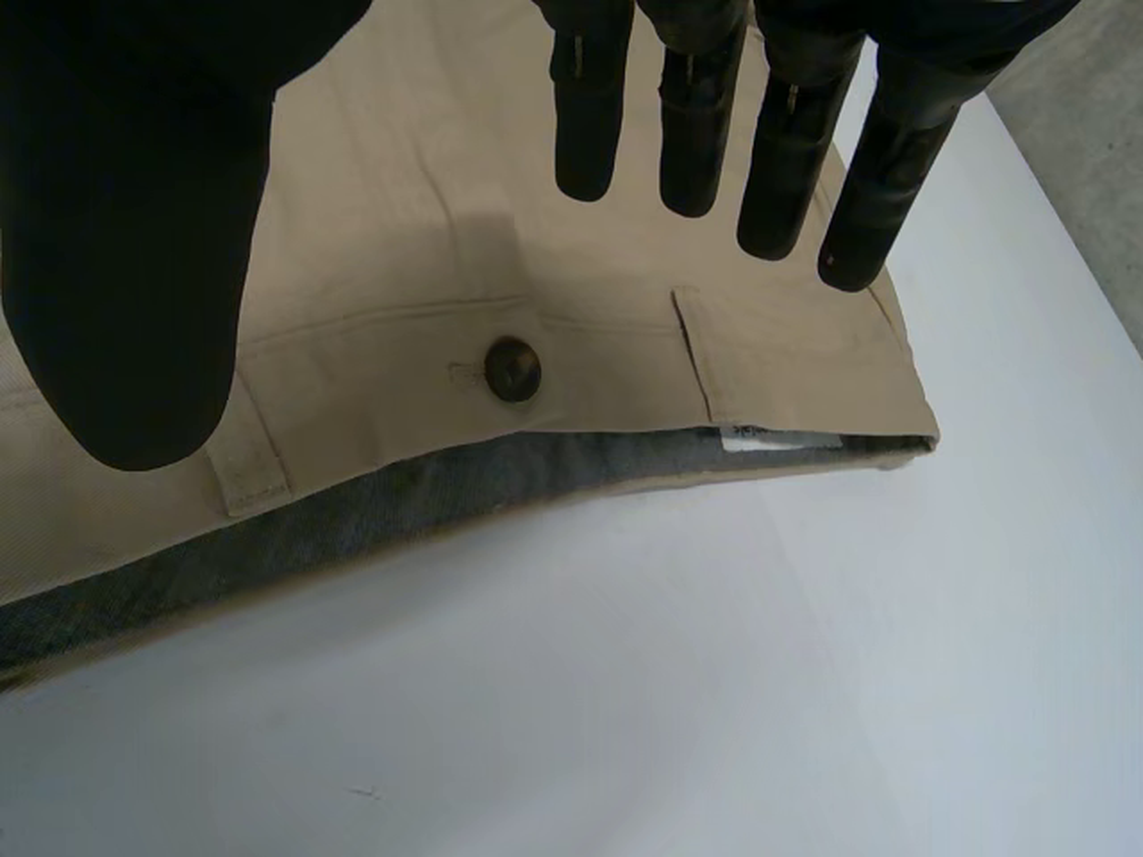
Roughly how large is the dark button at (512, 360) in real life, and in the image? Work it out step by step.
True span ≈ 1.9 cm
Edge pixels: (512, 338), (512, 402)
Span in the image = 402 - 338 = 64 px
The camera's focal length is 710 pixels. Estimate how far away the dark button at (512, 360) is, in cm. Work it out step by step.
Distance = focal length · true span / span in the image = 710 · 1.9 / 64 = 21.1 cm
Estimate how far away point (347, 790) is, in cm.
15.4
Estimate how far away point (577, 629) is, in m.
0.199
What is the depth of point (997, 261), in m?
0.493
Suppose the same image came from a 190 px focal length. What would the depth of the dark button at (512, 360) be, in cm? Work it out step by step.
Distance = focal length · true span / span in the image = 190 · 1.9 / 64 = 5.6 cm
